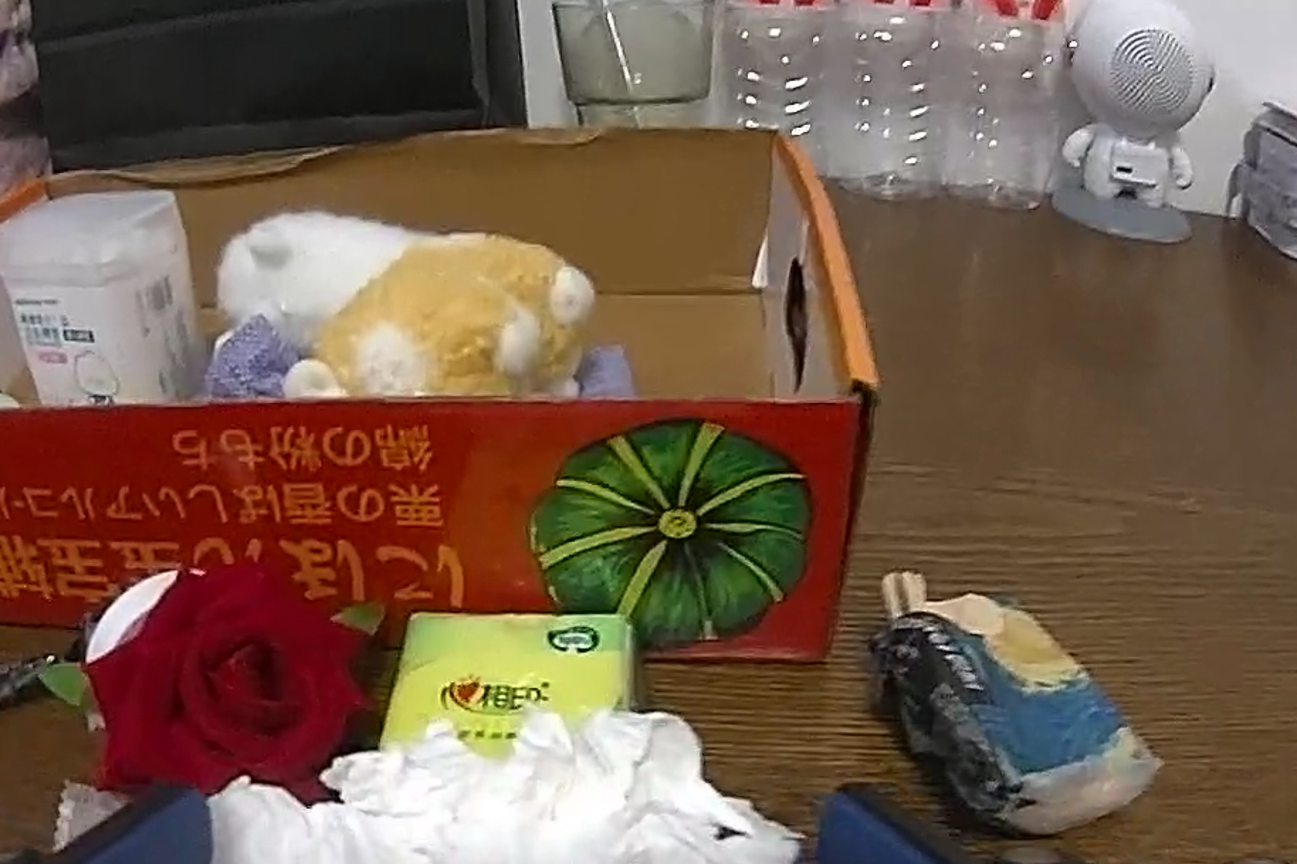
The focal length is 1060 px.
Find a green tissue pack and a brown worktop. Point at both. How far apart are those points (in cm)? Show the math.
Green tissue pack: pixel (512, 680), depth ≈ 21.6 cm
Brown worktop: pixel (1229, 517), depth ≈ 27.6 cm
Offset across the image ≈ 22.5 cm
Depth offset = 27.6 − 21.6 = 6.0 cm
Distance = √(offset across the image² + depth offset²) = √(22.5² + 6.0²) = 23.3 cm
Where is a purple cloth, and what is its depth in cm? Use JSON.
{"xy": [250, 361], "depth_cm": 29.5}
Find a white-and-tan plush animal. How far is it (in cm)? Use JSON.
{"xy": [420, 318], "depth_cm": 25.5}
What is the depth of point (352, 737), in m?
0.22
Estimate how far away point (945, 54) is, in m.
0.48
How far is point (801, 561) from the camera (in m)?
0.22
